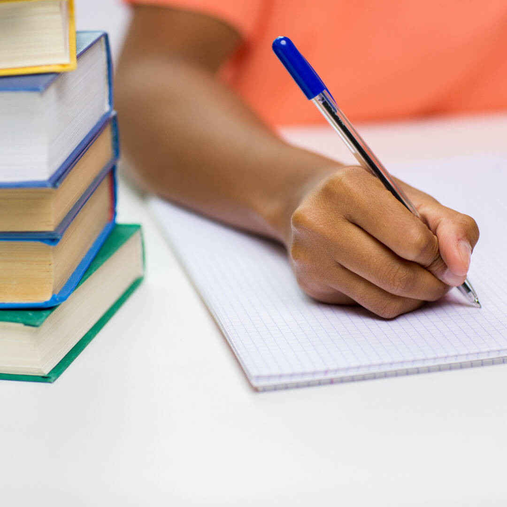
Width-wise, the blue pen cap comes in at 1cm.
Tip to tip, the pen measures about 14cm.
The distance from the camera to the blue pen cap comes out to 40cm.
